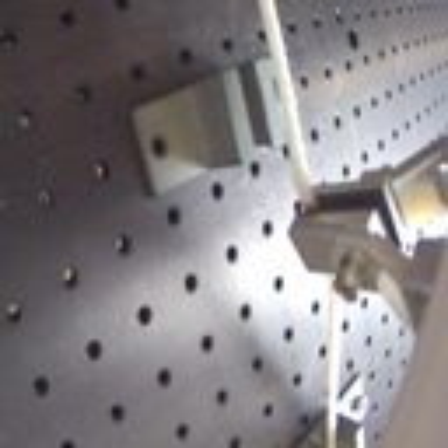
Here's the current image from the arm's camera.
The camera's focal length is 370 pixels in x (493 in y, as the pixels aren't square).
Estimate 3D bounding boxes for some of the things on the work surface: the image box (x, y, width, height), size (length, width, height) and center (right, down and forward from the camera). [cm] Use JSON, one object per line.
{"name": "gray metal bracket", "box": [133, 60, 151, 136], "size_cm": [5.5, 2.9, 3.0], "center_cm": [-0.6, -3.1, 15.3]}

